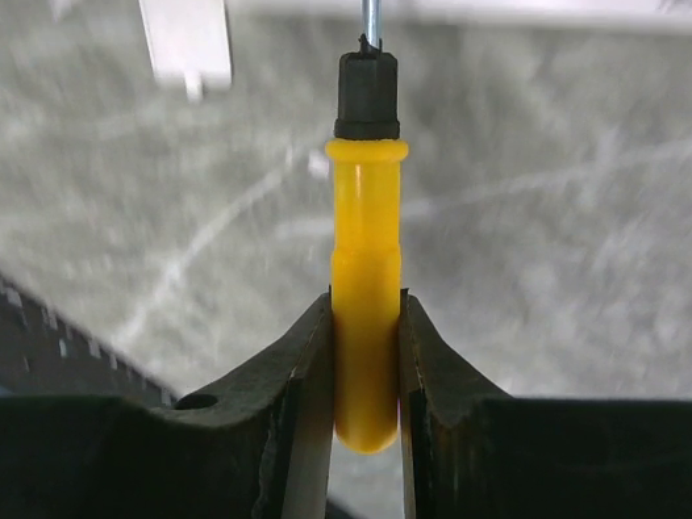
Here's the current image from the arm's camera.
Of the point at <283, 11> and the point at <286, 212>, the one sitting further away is the point at <286, 212>.
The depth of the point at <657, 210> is 184 mm.
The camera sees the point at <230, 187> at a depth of 187 mm.
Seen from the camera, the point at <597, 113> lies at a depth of 163 mm.
